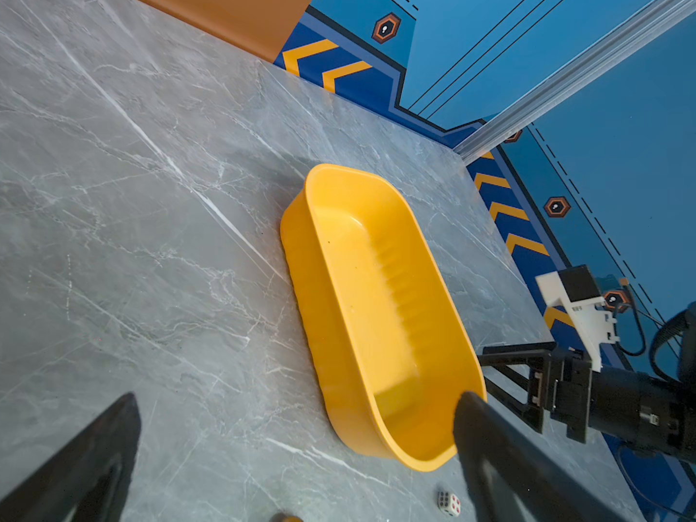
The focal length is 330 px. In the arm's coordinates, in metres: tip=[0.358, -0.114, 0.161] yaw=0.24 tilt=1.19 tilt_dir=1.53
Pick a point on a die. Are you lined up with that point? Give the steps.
Die: at (448, 502)
Going straight down, the gripper lands at: (152, 451)
Gap right in the image ≈ 0.263 m
Gap up in the image ≈ -0.029 m
Image right, in the arm's axes = (cos(yaw), sin(yaw)) = (cos(0.24), sin(0.24)) = (0.971, 0.238)
Image up, in the arm's axes = (-sin(yaw), cos(yaw)) = (-0.238, 0.971)
Move = gap right * image right + gap up * image up = 0.263 * (0.971, 0.238) + (-0.029) * (-0.238, 0.971) = (0.262, 0.034) m
New position = tip + move = (0.358, -0.114) + (0.262, 0.034) = (0.620, -0.080) m
Length of the move = sqrt(0.262^2 + 0.034^2) = 0.264 m
Lined up (within 0.02 m)? 0.264 >= 0.02, so no
